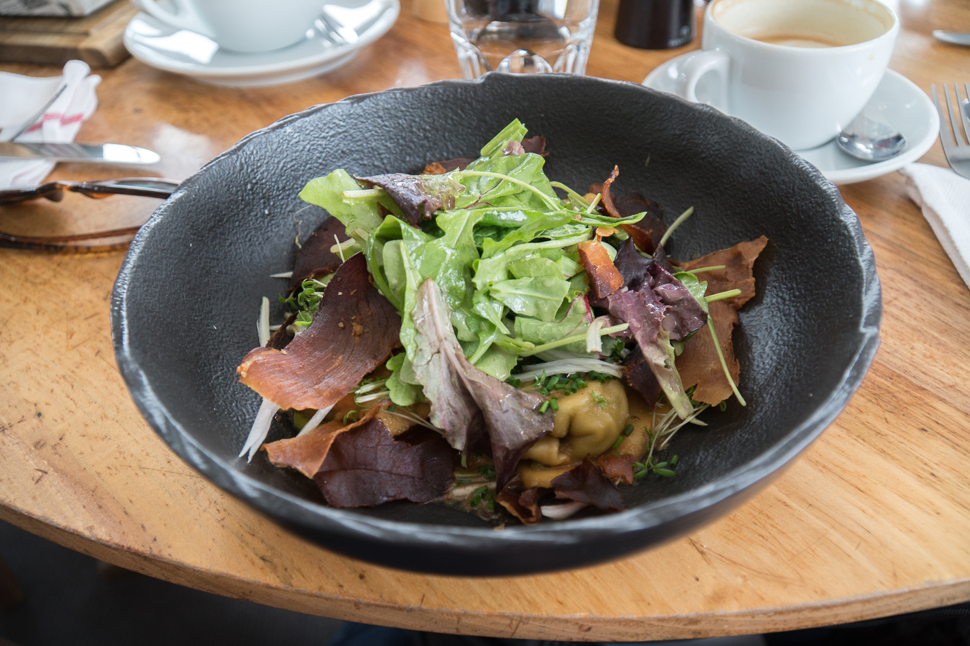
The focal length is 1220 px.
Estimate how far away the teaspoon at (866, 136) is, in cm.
72.1
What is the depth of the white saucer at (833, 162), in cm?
72.6
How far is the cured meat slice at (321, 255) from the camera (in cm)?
64.7
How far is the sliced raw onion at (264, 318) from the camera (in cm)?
62.9
